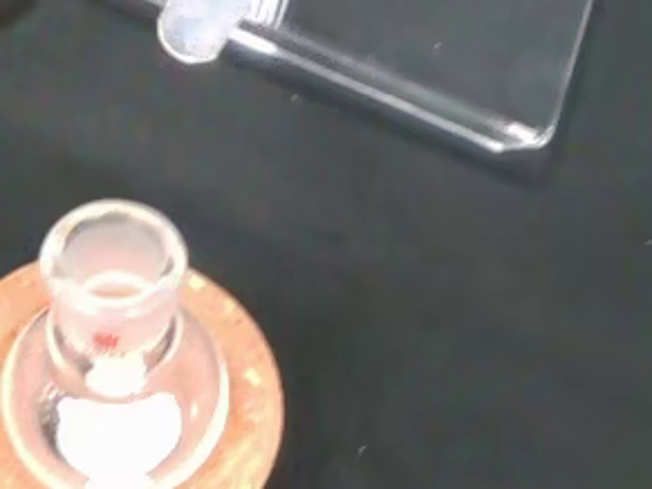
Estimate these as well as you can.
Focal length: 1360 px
camera depth of the point at 576,34 = 44 cm
the point at 180,220 depth from viewpoint = 37 cm
distance the point at 576,34 to the point at 364,279 = 12 cm
lens-to-point at 30,400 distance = 30 cm
dist the point at 180,220 to the point at 88,131 = 4 cm
the point at 30,400 to the point at 84,319 straight line = 4 cm
the point at 84,319 depth (from camera) = 26 cm
